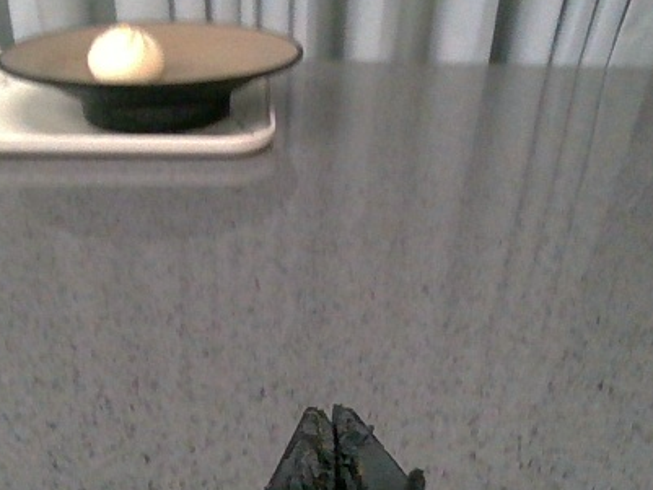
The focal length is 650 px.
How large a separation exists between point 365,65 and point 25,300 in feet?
1.609

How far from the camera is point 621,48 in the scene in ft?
2.328

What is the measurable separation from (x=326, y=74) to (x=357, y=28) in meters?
0.097

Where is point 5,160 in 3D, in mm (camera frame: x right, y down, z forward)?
(-210, -56, 409)

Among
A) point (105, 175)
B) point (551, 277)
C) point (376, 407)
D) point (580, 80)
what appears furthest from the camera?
point (580, 80)

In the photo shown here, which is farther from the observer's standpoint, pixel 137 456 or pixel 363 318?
pixel 363 318

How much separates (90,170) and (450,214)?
22.2 cm

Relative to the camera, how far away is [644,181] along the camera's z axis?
1.414 feet

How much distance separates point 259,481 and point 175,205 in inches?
8.08

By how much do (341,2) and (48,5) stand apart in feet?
1.003

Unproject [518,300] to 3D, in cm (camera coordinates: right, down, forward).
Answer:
(8.4, 2.5, 29.4)

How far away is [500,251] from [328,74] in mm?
360

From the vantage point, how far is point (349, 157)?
445 mm

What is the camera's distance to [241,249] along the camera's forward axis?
1.050 ft

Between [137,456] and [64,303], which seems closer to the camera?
[137,456]

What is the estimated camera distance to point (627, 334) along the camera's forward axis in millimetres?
277

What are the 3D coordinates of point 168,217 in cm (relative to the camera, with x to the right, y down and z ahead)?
(-8.6, -1.5, 34.9)

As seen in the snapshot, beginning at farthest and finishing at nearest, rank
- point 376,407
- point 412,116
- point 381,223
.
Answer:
point 412,116 → point 381,223 → point 376,407

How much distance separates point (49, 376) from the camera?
0.743 feet

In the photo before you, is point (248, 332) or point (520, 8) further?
point (520, 8)

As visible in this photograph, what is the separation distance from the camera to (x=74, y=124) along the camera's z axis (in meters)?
0.472

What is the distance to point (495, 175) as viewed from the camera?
1.401ft

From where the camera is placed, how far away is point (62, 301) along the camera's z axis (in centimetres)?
27.0
